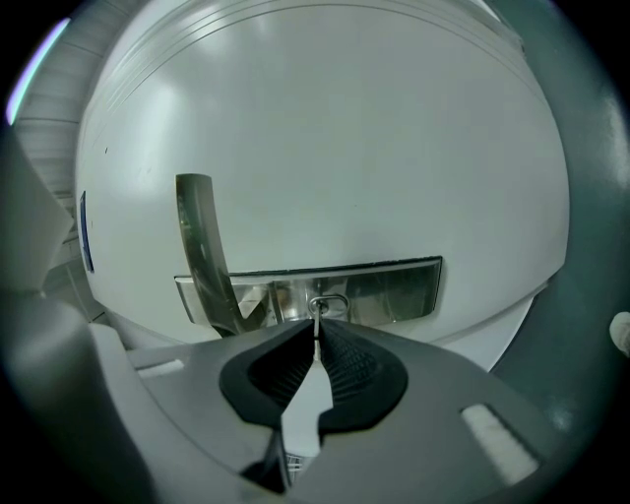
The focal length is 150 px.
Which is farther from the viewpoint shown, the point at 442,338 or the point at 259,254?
the point at 442,338

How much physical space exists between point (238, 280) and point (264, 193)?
93 mm

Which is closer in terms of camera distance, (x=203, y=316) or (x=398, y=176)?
(x=398, y=176)

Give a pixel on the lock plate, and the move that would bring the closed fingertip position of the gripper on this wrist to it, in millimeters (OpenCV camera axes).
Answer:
(394, 286), offset (85, -13, 34)

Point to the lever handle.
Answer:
(202, 246)

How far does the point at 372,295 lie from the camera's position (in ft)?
0.464

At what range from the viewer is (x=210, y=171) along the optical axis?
0.393 ft

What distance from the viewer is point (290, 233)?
132mm

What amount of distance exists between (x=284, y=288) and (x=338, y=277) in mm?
54

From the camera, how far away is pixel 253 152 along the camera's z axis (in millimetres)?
116

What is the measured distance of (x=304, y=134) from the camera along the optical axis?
0.369 ft

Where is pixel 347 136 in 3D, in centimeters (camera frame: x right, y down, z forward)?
(2.6, -9.9, 11.2)

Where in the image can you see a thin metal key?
(317, 313)

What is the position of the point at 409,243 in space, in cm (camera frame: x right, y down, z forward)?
(8.9, -0.4, 13.2)

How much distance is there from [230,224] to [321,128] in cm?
12.3

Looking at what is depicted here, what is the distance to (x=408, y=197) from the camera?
123mm

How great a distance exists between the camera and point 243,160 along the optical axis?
0.118 meters

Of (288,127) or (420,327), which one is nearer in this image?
(288,127)

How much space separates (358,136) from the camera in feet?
0.366

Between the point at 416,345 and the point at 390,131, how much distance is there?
16.6cm
